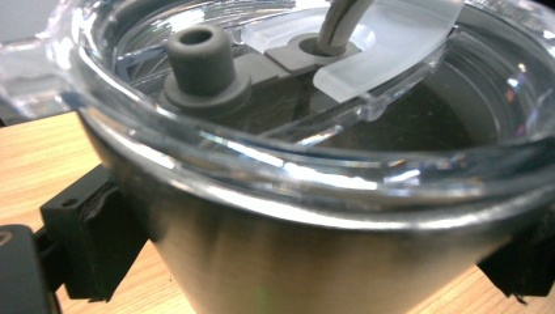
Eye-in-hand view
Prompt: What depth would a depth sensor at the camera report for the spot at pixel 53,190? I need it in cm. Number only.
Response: 29.6

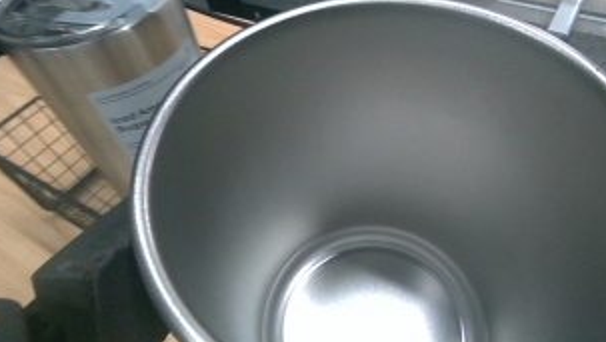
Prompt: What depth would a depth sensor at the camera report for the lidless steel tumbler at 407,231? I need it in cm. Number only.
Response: 11.8

